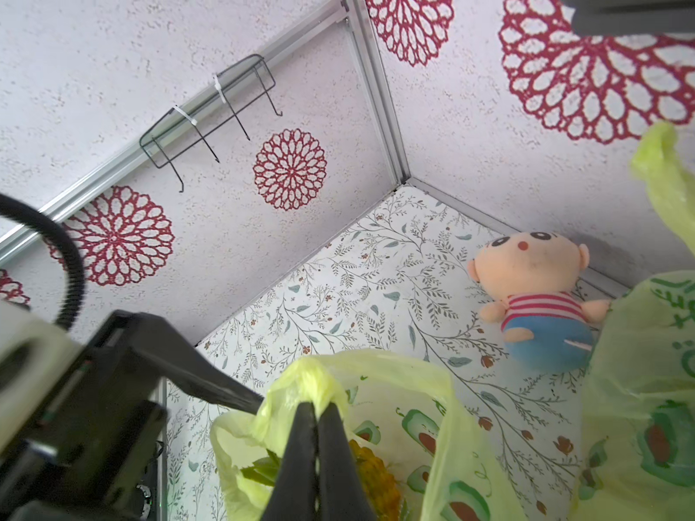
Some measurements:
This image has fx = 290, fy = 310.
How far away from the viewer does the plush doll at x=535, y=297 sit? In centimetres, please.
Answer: 37.7
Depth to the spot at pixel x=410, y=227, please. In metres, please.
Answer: 0.636
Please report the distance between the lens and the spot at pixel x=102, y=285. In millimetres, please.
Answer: 555
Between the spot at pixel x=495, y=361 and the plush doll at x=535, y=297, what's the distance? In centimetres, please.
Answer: 10.1
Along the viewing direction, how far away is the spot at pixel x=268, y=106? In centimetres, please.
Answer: 54.6
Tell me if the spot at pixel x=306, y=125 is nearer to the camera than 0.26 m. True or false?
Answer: False.
